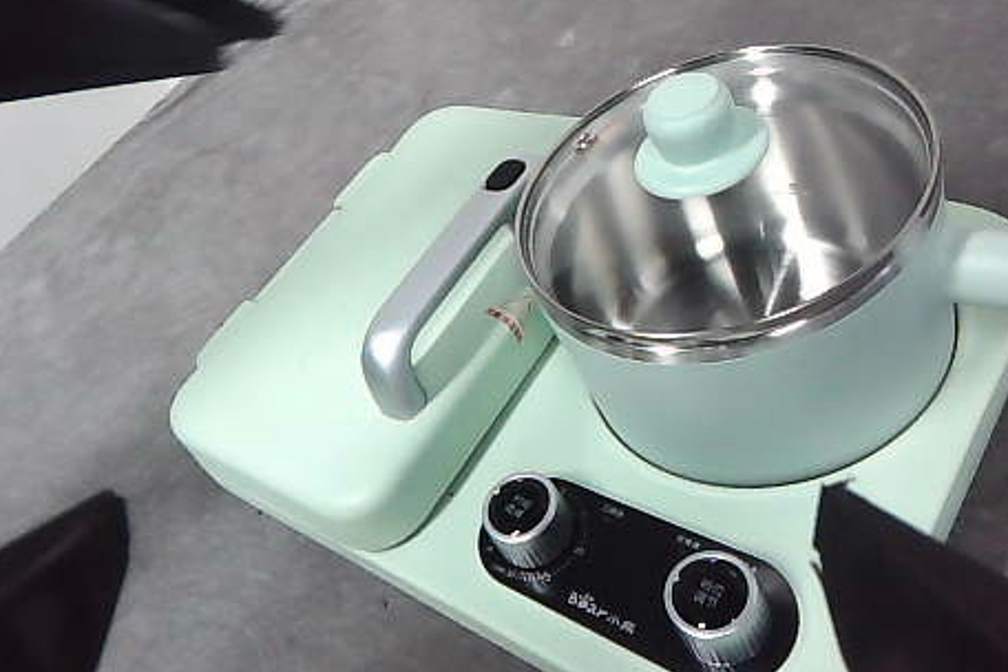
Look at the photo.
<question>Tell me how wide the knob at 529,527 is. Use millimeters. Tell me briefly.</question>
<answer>From the image, the width of the knob at 529,527 is estimated at 33 millimeters.</answer>
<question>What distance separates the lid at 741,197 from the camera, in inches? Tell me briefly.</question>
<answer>From the viewpoint of this photo, the lid at 741,197 is 13.9 inches away.</answer>
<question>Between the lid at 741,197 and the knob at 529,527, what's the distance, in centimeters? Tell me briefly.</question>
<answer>The straight-line distance between the lid at 741,197 and the knob at 529,527 is 15.1 centimeters.</answer>
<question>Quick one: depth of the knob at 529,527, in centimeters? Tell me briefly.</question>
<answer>The depth of the knob at 529,527 is 39.3 centimeters.</answer>
